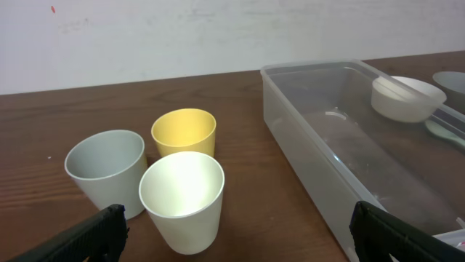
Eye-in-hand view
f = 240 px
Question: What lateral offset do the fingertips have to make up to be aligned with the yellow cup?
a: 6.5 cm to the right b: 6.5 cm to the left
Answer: b: 6.5 cm to the left

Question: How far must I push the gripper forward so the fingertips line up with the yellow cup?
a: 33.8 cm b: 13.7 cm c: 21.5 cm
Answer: c: 21.5 cm

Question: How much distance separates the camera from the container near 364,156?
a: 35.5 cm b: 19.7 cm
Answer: a: 35.5 cm

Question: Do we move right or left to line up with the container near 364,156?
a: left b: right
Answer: b: right

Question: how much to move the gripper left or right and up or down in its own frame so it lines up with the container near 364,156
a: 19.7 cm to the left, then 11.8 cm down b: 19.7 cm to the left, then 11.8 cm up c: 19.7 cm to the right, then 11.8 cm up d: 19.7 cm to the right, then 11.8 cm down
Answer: d: 19.7 cm to the right, then 11.8 cm down

